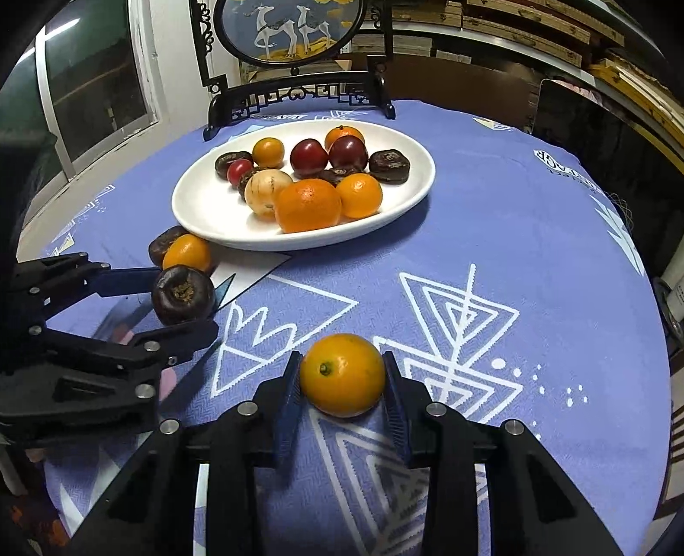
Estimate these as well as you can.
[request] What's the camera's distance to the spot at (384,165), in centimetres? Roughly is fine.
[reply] 23 cm
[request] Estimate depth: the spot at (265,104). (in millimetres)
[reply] 471 mm
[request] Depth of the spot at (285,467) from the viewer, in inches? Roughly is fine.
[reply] 4 in
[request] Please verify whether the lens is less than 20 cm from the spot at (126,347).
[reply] yes
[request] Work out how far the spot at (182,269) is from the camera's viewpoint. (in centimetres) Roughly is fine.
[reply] 15 cm
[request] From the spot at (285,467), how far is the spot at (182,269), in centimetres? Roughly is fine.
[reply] 13 cm
